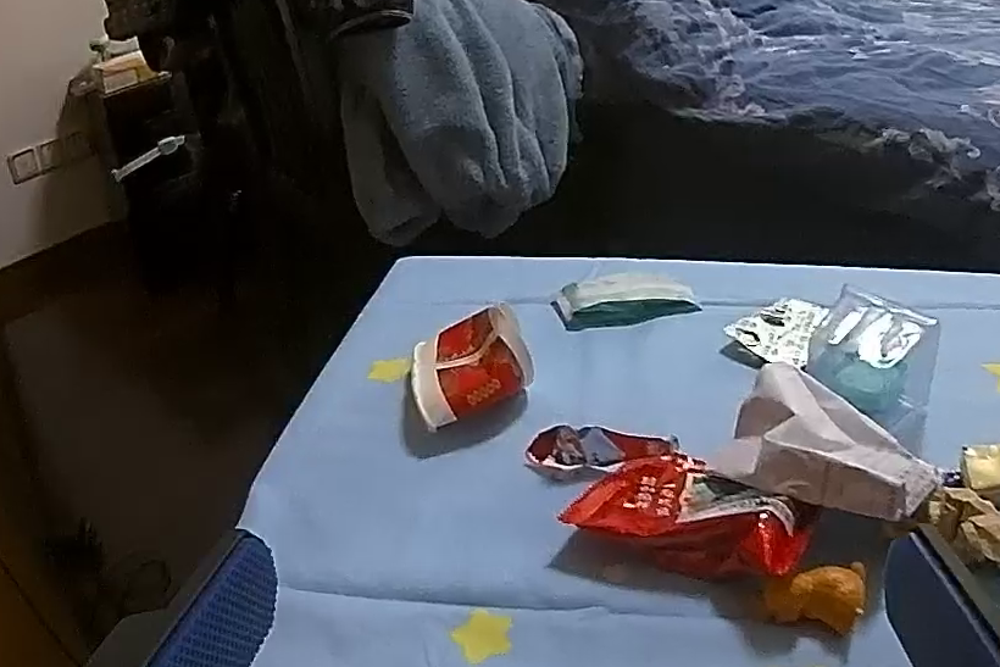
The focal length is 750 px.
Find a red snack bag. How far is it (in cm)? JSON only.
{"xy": [687, 518], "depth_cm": 31.1}
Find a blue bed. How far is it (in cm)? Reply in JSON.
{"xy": [833, 67], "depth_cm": 85.3}
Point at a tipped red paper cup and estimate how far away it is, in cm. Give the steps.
Position in the image: (473, 366)
Edges: (410, 389), (524, 344)
Size in the image = √((524 − 410)² + (389 − 344)²) = 123 px
True size ≈ 6.8 cm
Depth = focal length × true size / size in the image = 750 × 6.8 / 123 = 41.5 cm
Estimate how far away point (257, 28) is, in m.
0.804
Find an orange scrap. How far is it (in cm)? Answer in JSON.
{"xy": [821, 595], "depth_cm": 27.6}
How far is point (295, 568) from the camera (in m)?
0.318
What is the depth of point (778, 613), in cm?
28.2
